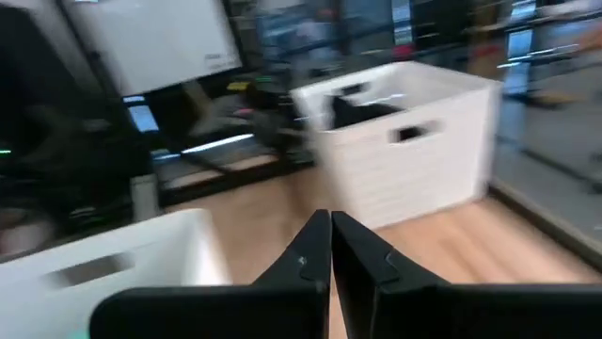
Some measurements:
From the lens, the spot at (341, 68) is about 1.33 meters away.
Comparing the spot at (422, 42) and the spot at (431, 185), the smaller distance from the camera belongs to the spot at (431, 185).
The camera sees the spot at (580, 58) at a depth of 3.46 meters.
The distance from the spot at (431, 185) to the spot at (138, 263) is 0.47 meters.
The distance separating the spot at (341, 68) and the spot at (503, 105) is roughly 2.60 meters.
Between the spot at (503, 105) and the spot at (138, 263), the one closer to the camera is the spot at (138, 263).
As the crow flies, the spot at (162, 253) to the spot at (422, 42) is 2.63 meters.
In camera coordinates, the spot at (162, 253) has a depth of 0.36 meters.
